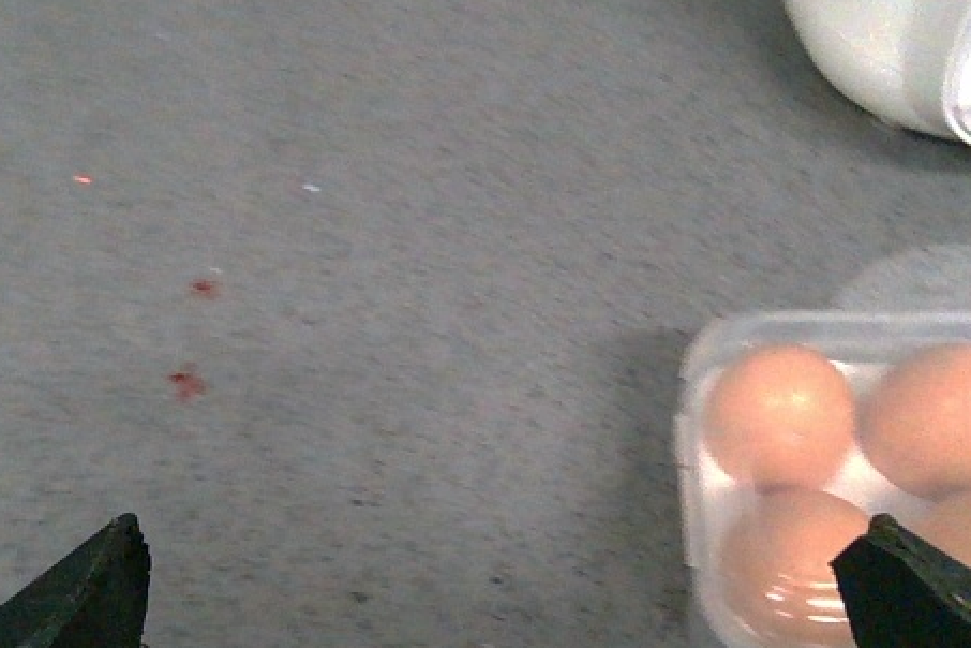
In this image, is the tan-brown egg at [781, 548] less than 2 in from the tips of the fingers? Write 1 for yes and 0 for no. 0
